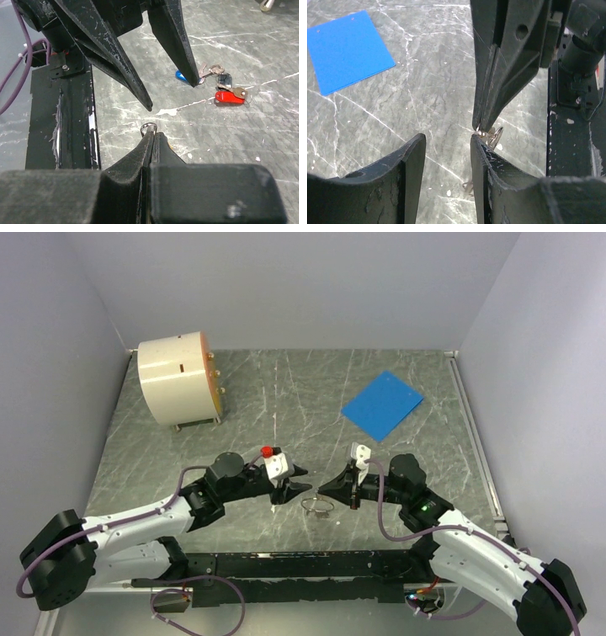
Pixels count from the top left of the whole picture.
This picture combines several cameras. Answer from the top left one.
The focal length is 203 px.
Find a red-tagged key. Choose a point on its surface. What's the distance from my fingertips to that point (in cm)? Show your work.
Where the fingertips would meet: pixel (155, 136), depth ~ 14.9 cm
Red-tagged key: pixel (226, 97), depth ~ 33.0 cm
Ahead = object depth - fingertip depth = 33.0 - 14.9 = 18.1 cm
Right of the fingertips ~ 10.9 cm
Down from the fingertips ~ -4.1 cm
Total distance = sqrt(ahead**2 + right**2 + down**2) = sqrt(18.1**2 + 10.9**2 + (-4.1)**2) = 21.5 cm
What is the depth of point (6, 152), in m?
0.336
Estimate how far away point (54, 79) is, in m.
0.405
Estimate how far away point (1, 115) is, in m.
0.378
